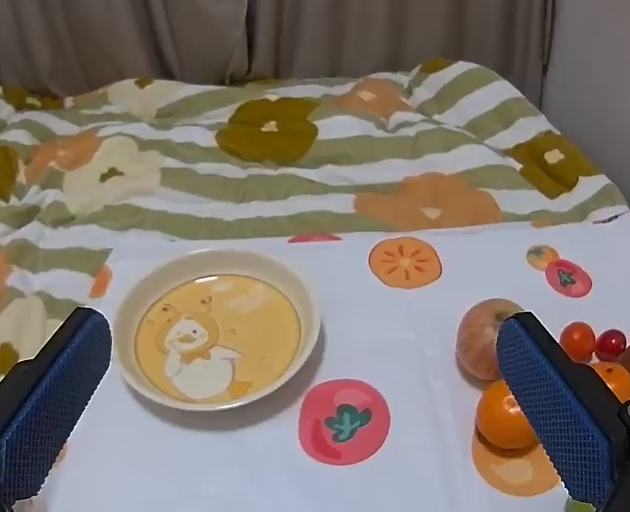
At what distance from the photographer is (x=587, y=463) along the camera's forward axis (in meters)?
0.070

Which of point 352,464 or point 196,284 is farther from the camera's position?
point 196,284

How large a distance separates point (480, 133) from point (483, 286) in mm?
768

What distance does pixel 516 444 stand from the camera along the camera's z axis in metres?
0.316

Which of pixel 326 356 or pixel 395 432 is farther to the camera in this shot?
pixel 326 356

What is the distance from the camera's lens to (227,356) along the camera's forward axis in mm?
414

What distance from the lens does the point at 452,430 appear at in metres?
0.355

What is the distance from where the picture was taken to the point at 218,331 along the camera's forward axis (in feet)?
1.433

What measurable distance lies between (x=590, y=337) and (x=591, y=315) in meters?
0.070

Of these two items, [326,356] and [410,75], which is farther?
[410,75]

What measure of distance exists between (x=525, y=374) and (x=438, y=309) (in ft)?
1.203

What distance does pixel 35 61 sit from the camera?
4.232ft

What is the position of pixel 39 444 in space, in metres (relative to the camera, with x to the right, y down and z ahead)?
(-0.053, 0.040, 0.073)

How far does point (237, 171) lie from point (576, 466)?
0.985m

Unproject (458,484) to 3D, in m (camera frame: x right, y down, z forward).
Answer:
(0.111, 0.184, 0.316)

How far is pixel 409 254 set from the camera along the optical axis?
0.521 m

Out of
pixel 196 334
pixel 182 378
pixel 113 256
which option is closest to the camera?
pixel 182 378

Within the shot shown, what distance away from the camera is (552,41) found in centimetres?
129.3

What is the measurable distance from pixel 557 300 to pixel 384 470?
0.878 ft

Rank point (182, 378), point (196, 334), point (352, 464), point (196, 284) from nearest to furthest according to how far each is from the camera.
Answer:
1. point (352, 464)
2. point (182, 378)
3. point (196, 334)
4. point (196, 284)

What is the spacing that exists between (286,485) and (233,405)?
77 millimetres

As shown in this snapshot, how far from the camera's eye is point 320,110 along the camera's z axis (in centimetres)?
107.6

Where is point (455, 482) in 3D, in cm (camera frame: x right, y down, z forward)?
(11.0, 18.3, 31.8)
